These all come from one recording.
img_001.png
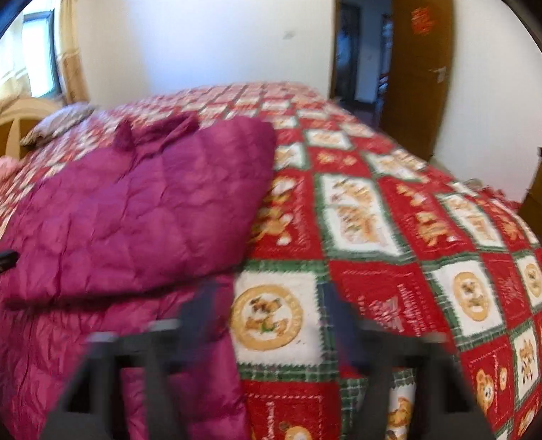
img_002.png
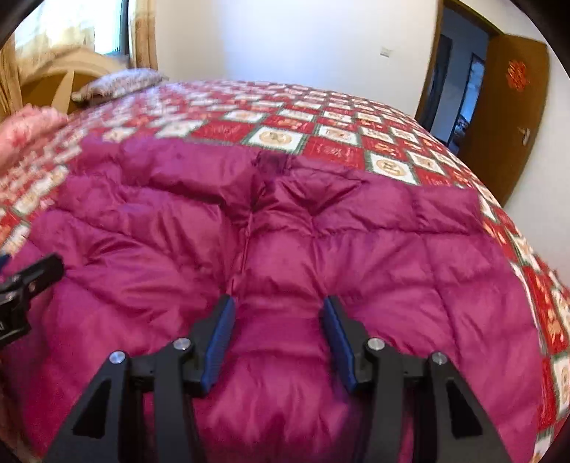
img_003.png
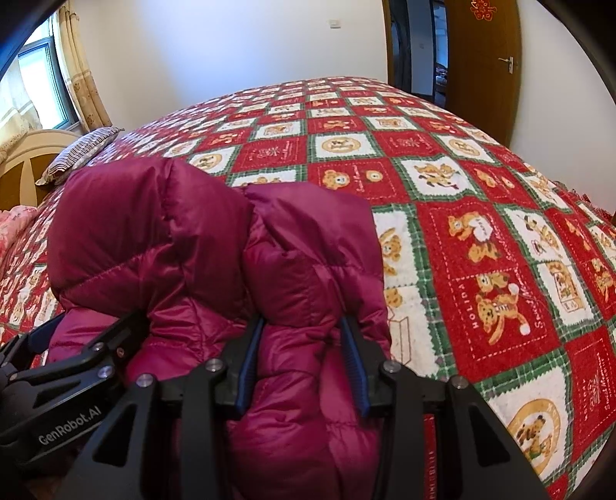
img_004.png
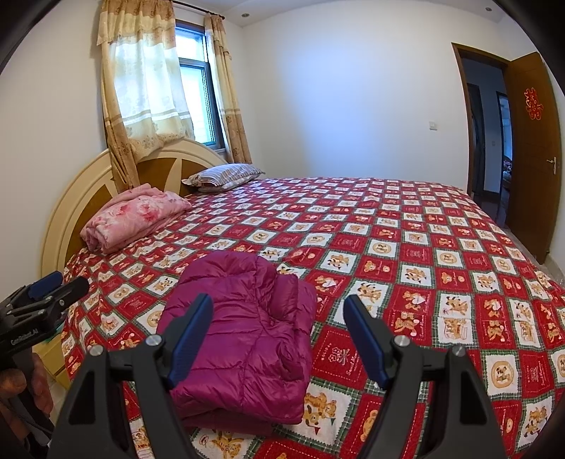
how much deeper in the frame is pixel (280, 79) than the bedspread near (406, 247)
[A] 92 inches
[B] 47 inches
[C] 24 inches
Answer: B
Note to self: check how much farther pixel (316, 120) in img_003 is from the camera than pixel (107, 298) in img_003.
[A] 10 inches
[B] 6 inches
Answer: A
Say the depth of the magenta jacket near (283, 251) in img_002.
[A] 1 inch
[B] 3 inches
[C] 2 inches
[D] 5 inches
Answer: D
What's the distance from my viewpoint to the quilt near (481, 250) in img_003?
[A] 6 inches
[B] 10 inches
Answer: A
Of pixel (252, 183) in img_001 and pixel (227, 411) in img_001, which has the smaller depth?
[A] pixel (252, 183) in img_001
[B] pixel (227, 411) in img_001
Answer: B
